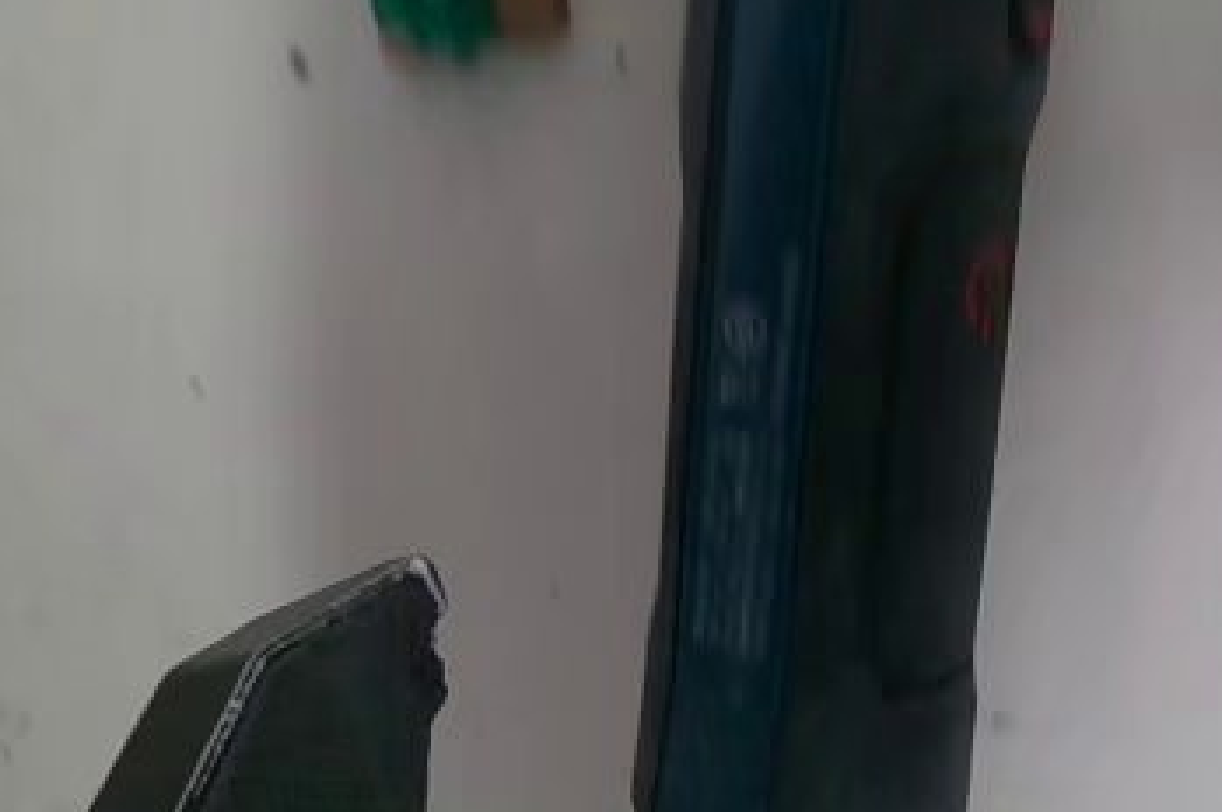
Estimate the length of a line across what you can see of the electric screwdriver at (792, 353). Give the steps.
Real size ~ 3.1 cm
Edge pixels: (679, 344), (1003, 372)
Size in pixels = sqrt((1003 - 679)**2 + (372 - 344)**2) = 325 px
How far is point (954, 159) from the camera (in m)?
0.125
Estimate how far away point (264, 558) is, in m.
0.182
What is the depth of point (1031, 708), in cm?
15.7
